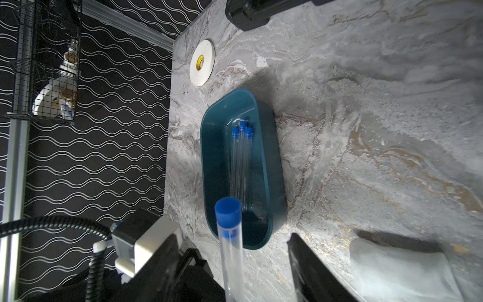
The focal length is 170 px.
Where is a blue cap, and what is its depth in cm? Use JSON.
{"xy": [229, 205], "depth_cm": 9.8}
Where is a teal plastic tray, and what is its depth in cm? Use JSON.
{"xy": [239, 106], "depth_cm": 34.4}
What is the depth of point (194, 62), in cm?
53.2
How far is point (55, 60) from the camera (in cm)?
50.1
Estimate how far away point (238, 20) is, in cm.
33.1
